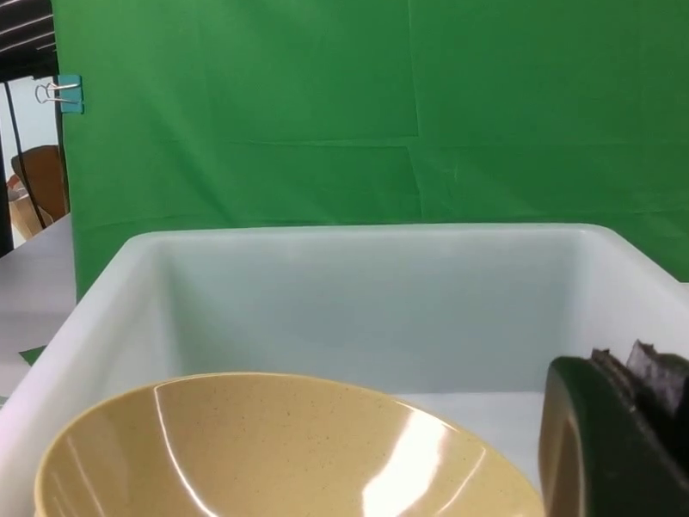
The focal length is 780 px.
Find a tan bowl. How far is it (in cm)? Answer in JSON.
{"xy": [226, 445], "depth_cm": 42.7}
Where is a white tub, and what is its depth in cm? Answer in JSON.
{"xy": [433, 313], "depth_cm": 66.7}
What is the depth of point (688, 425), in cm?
9.4
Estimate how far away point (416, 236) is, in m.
0.65
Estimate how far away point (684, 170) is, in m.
0.66
